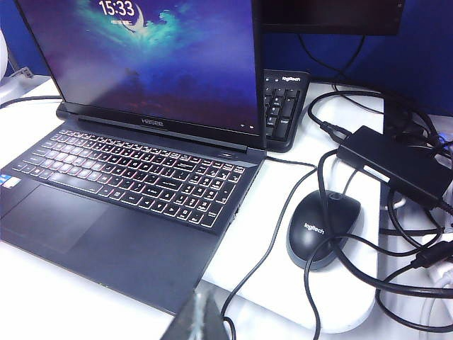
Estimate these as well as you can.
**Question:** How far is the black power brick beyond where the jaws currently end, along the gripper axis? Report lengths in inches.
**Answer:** 10.7

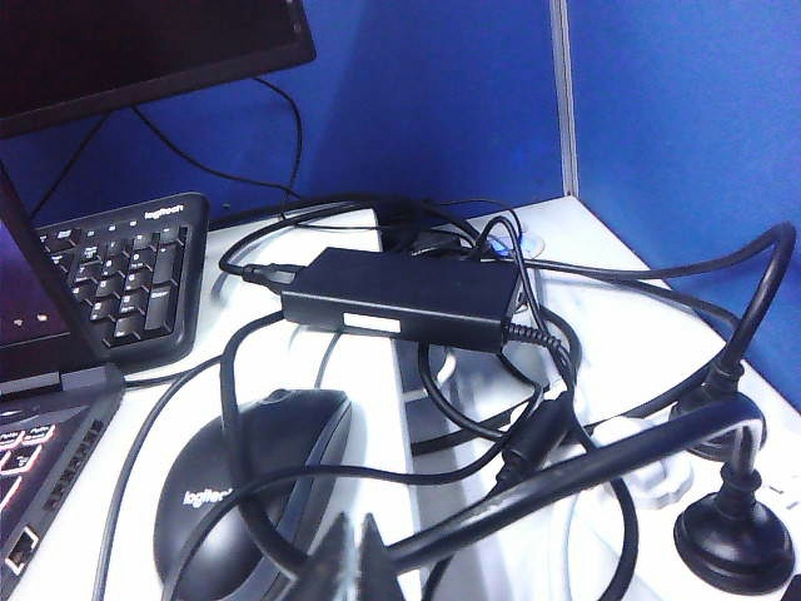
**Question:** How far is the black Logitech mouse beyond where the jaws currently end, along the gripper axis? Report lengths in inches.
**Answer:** 4.0

